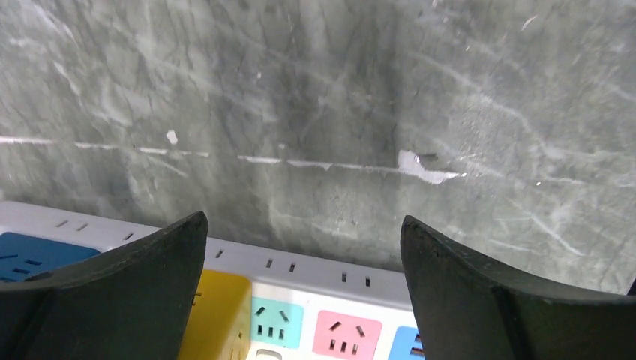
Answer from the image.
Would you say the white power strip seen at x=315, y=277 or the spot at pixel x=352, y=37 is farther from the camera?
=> Looks like the white power strip seen at x=315, y=277.
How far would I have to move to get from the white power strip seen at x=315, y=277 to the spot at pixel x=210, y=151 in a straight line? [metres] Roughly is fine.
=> roughly 0.09 m
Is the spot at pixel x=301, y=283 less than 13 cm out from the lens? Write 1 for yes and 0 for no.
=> 0
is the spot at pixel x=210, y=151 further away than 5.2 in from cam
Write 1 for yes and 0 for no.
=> 1
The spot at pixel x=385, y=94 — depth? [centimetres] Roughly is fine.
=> It's roughly 15 cm from the lens.
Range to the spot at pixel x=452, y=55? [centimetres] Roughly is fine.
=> About 14 cm.
